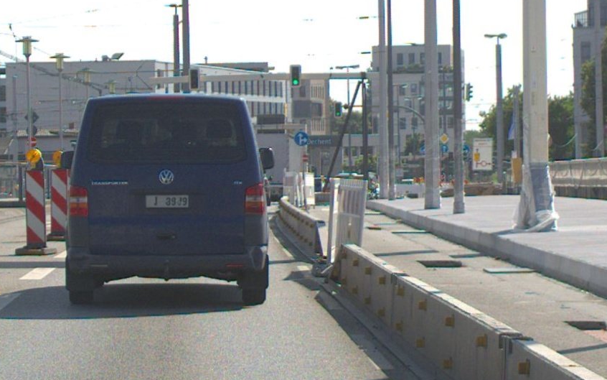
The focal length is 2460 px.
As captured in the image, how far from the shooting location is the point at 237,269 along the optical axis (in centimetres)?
2156

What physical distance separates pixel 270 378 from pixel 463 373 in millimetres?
1691

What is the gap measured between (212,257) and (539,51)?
17.4 m

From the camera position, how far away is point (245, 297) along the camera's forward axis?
21.7 meters

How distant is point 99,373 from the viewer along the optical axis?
1588 cm

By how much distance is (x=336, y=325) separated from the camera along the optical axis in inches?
795

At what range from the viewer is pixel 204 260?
70.7ft

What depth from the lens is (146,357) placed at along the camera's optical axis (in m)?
17.1

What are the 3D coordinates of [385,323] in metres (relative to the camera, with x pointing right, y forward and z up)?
(0.67, 20.24, -1.09)

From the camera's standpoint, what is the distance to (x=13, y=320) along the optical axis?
20.6m

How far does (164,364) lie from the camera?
16480 millimetres

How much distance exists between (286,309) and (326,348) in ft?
13.9

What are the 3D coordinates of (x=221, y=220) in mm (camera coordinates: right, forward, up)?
(-720, 21626, -266)

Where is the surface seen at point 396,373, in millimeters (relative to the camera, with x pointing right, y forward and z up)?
(599, 15992, -1180)

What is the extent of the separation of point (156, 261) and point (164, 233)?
27cm

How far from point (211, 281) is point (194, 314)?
0.38 meters

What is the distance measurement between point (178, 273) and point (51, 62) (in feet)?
154

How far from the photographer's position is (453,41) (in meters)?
59.2
